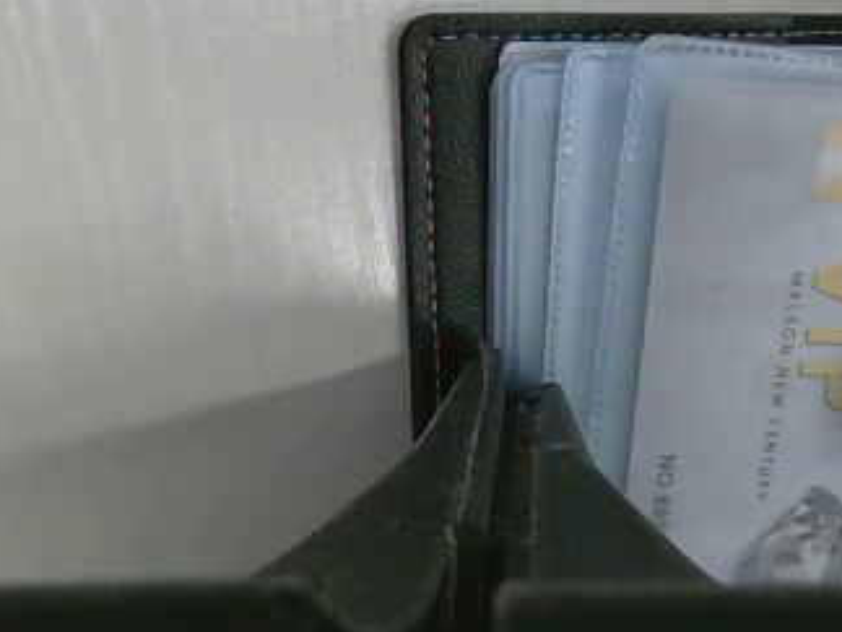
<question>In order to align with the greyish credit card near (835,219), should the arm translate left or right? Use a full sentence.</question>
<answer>Relative to the gripper, the greyish credit card near (835,219) is on the right.</answer>
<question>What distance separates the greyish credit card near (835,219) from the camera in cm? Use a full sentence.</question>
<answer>Judging by eye, the greyish credit card near (835,219) is 15 cm from the camera.</answer>
